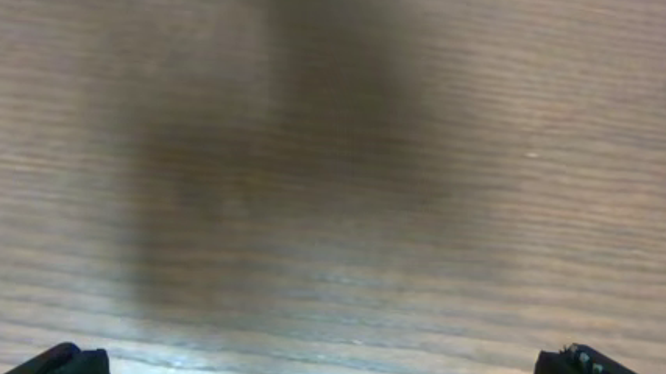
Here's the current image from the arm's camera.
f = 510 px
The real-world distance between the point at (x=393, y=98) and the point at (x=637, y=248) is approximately 4.6 inches.
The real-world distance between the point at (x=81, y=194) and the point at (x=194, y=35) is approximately 2.8 inches.
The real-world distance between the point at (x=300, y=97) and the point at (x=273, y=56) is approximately 0.7 inches.
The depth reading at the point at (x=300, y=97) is 7.6 inches.
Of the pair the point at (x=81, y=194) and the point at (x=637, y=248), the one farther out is the point at (x=637, y=248).
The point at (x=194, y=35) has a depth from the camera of 7.5 inches.
